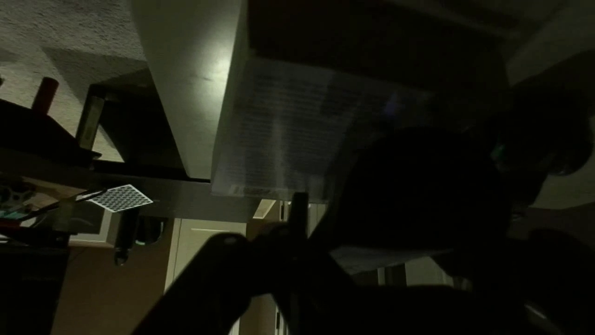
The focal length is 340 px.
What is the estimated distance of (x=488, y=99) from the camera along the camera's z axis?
13.0 cm

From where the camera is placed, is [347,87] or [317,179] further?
[317,179]

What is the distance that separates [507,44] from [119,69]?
1483mm

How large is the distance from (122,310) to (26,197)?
3.21 meters

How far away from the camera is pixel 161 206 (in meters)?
1.82

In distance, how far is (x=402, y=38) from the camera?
122mm

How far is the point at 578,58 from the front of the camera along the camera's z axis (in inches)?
5.87

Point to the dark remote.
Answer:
(418,195)

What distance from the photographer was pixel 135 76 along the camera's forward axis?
1380mm

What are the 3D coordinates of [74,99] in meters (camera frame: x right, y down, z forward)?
(-1.028, -0.319, 1.555)

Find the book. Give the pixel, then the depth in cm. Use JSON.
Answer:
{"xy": [298, 121], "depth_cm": 14.3}

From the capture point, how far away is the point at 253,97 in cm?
12.6

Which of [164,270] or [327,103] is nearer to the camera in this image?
[327,103]

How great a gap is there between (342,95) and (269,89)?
0.03 metres

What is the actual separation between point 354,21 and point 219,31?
5.6cm

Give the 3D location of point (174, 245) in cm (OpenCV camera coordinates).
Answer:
(-129.1, 78.6, 350.4)

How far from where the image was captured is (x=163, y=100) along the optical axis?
7.48 inches

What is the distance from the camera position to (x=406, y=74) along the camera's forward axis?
0.391 ft
